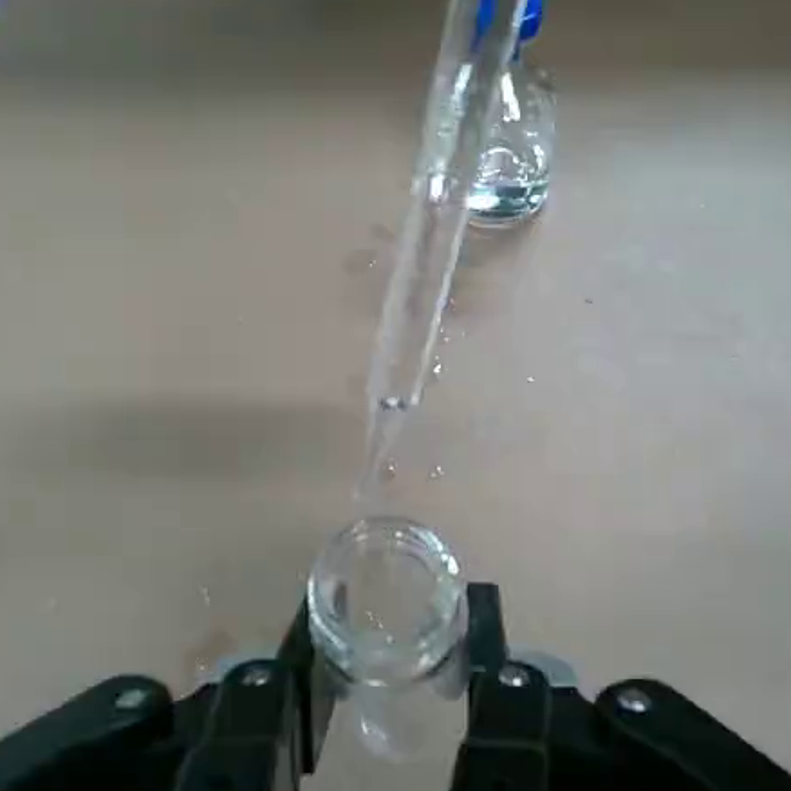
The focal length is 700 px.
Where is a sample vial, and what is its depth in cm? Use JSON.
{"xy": [385, 622], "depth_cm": 13.2}
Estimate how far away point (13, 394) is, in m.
0.34
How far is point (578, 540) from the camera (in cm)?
28.3
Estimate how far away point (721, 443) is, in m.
0.30
